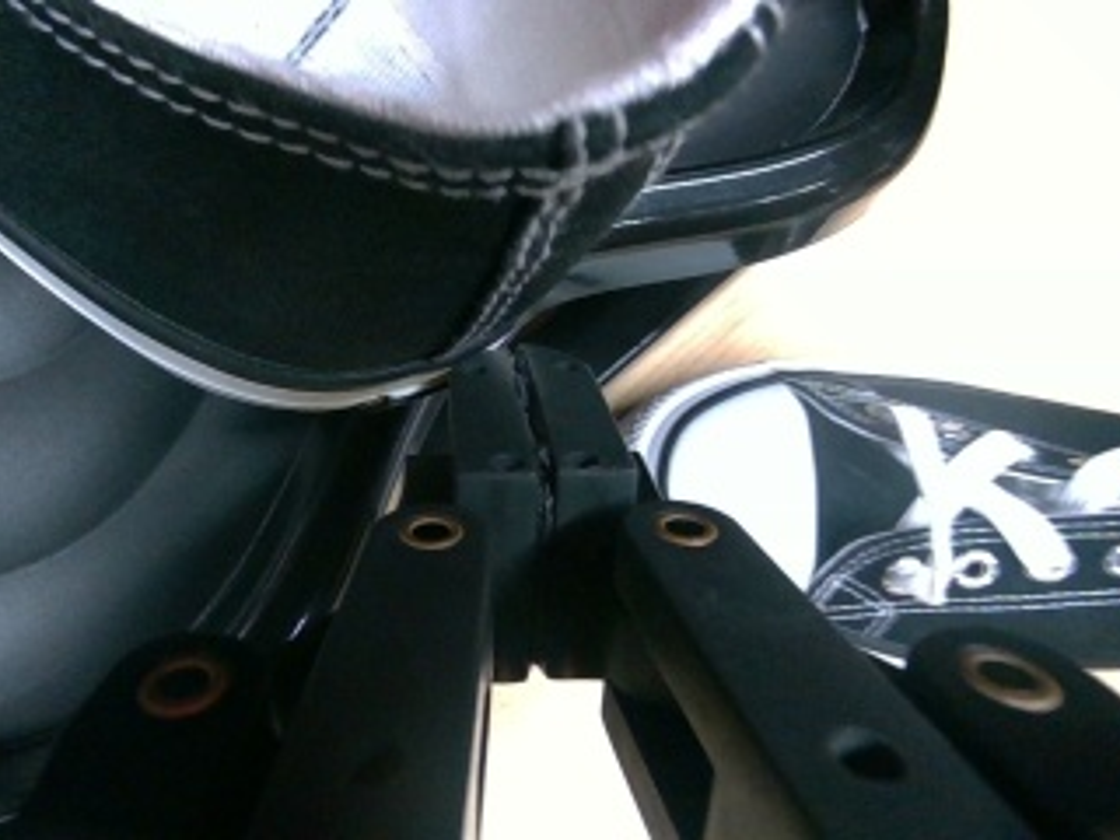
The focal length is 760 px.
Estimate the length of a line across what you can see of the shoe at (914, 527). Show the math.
True size ≈ 7.4 cm
Opposite edges: (907, 650), (923, 381)
Size in the image = sqrt((923 - 907)^2 + (650 - 381)^2) = 269 px
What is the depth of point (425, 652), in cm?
6.1
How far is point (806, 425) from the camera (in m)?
0.200
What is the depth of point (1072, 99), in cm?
29.6
